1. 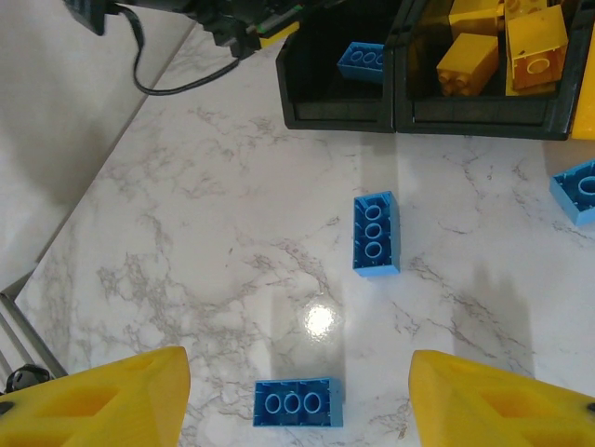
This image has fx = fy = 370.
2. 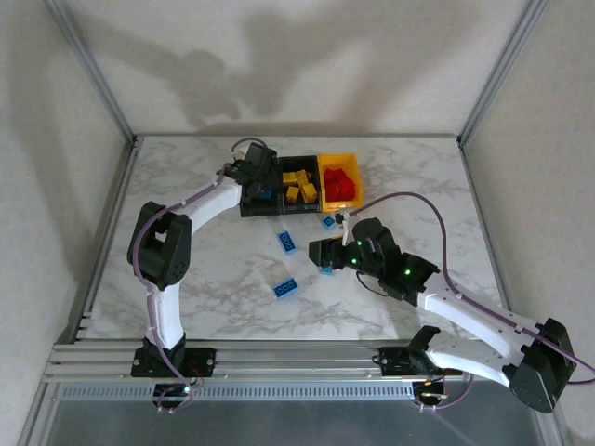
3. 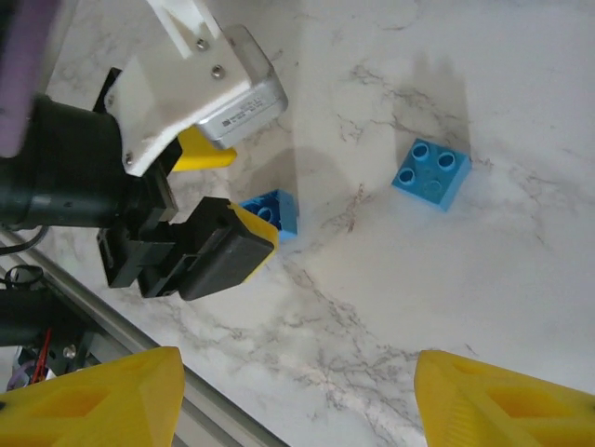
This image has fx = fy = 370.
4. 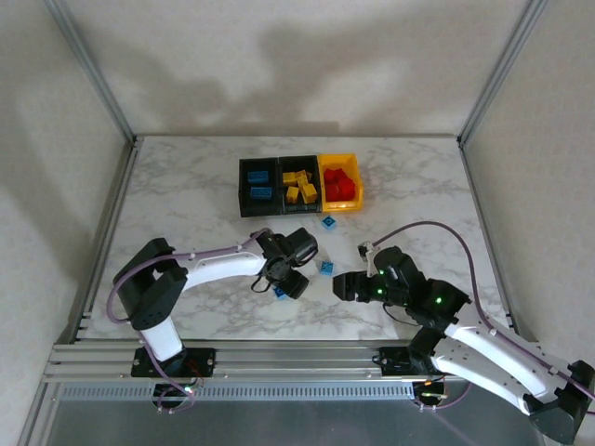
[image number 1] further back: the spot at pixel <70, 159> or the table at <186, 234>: The spot at pixel <70, 159>.
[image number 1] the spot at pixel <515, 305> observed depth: 23.6 centimeters.
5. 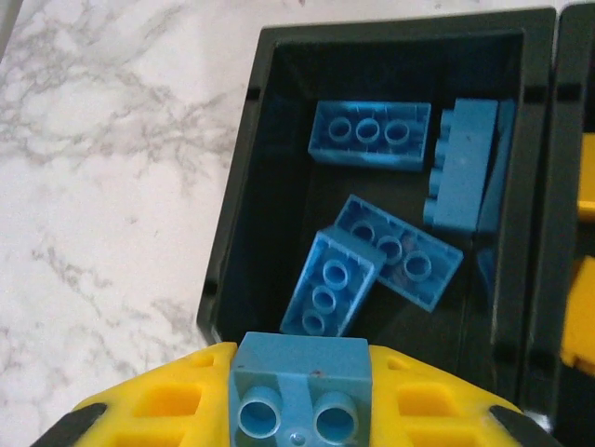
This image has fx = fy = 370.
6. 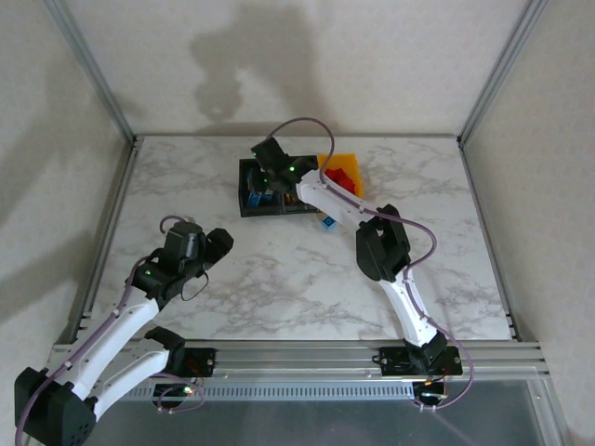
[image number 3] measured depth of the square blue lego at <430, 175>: 20.6 centimeters.
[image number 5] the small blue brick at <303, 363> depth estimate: 7.3 centimeters.
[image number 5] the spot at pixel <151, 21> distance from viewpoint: 31.7 centimeters.
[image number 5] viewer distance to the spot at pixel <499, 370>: 11.6 centimeters.
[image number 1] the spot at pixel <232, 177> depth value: 43.0 centimeters.
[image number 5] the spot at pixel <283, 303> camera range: 21.1 centimeters.
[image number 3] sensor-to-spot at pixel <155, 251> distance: 17.4 centimeters.
